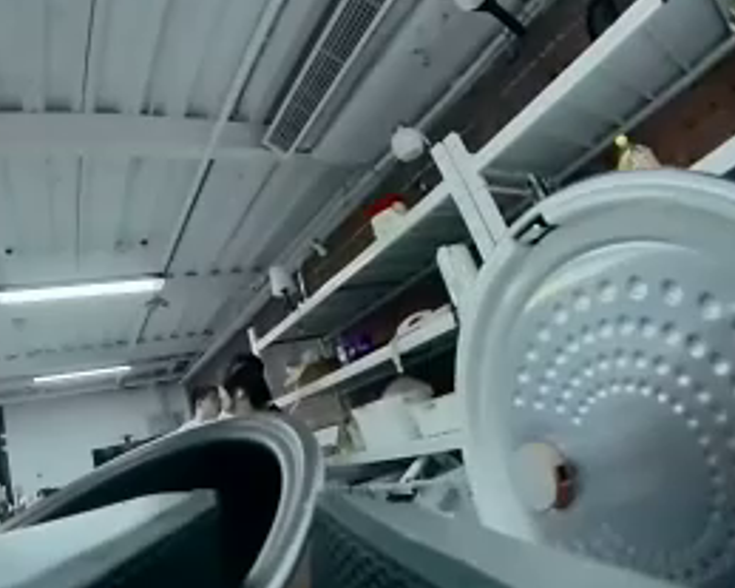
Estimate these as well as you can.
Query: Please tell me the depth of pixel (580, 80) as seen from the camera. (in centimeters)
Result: Around 113.1 cm
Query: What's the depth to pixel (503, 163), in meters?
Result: Around 1.459 m
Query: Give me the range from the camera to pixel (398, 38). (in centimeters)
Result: Around 166.8 cm
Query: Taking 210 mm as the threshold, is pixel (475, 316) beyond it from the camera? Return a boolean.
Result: True
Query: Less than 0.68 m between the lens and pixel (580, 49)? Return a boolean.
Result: False
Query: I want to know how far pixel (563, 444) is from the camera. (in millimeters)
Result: Around 241 mm
